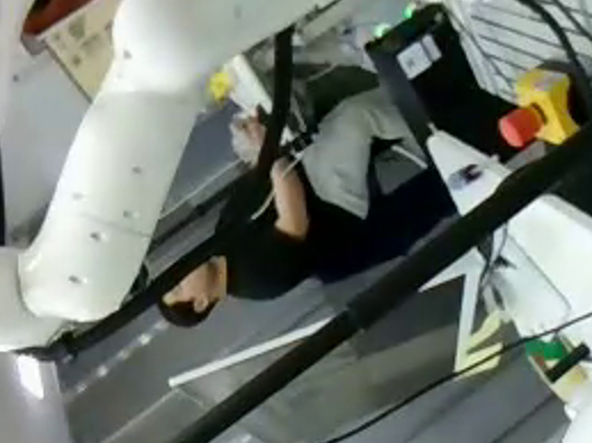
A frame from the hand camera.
1. Say whether point (140,99) is located less than 1 foot from the camera that shot this. (yes/no)
no
2. Depth reading at point (90,21) (feet)? Number only.
10.1
3. Please tell me the depth of point (499,26) as seen from the camera. [feet] Number only.
3.1
4. Could you tell me how far apart point (373,206) and point (472,83) really are (feet)? Number only.
2.6
